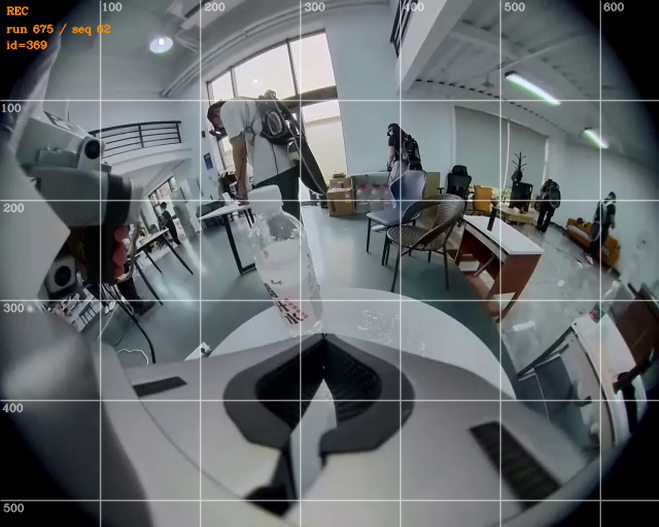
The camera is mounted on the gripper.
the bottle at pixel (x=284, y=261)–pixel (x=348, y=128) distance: 3.9 meters
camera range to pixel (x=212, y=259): 2.2 meters
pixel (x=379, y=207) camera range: 3.1 meters
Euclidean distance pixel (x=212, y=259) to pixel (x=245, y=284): 1.2 meters
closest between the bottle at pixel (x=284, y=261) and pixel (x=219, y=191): the bottle at pixel (x=284, y=261)
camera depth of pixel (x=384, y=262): 1.5 meters
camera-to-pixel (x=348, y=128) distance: 2.7 meters
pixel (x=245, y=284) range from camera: 1.5 meters
